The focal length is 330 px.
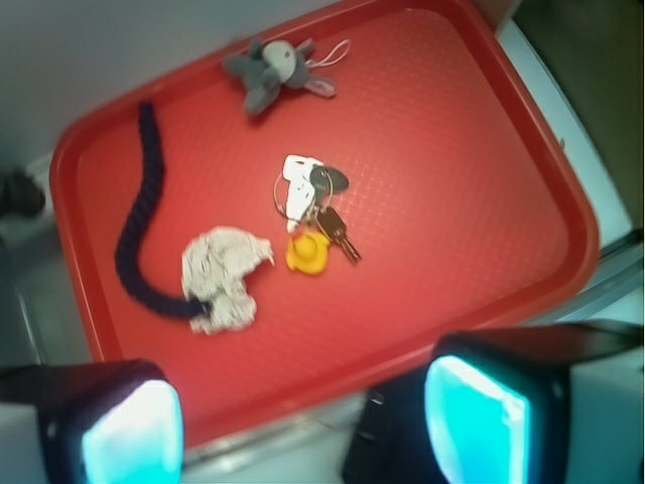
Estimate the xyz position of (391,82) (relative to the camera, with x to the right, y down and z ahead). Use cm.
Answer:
(7.3, -14.1, 27.9)

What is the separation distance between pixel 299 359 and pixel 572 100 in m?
0.334

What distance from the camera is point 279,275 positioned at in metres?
0.263

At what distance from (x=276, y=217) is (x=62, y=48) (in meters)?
0.212

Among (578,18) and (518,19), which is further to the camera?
(518,19)

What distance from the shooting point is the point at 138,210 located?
27.2cm

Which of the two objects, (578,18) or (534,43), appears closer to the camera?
(578,18)

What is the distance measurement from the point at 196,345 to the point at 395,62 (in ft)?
0.954

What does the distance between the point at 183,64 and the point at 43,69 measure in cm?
11.3

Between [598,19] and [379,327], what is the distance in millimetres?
296

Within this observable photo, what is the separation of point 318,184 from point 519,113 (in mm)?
177

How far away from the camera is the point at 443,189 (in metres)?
0.264

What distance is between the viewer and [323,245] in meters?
0.259

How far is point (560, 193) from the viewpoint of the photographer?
253 mm

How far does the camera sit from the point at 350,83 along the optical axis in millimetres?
281

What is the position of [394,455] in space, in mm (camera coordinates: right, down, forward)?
(61, 144, 223)

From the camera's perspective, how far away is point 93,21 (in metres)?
0.227

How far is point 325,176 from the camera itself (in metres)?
0.266

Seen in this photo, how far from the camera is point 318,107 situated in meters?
0.281

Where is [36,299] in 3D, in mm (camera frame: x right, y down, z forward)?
(-256, 50, 298)
